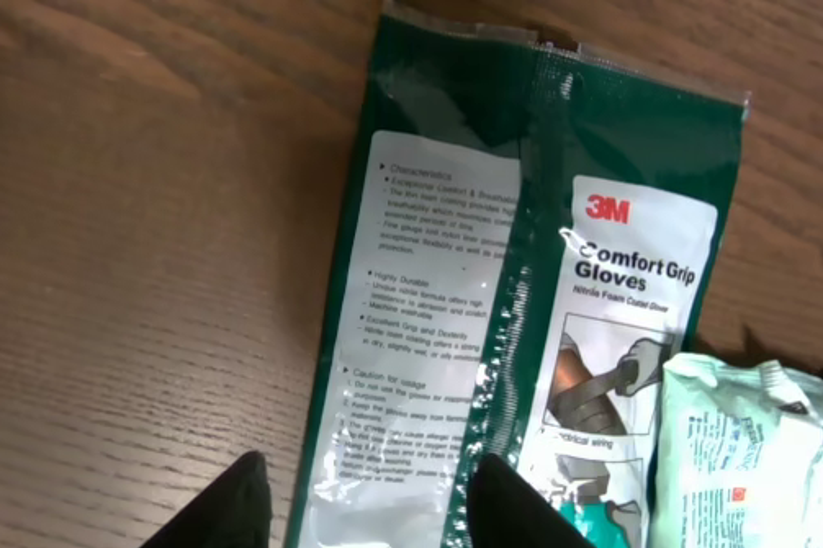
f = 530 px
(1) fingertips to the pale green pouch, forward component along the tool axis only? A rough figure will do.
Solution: 7 centimeters
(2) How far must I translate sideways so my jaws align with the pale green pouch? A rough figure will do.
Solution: 14 centimeters right
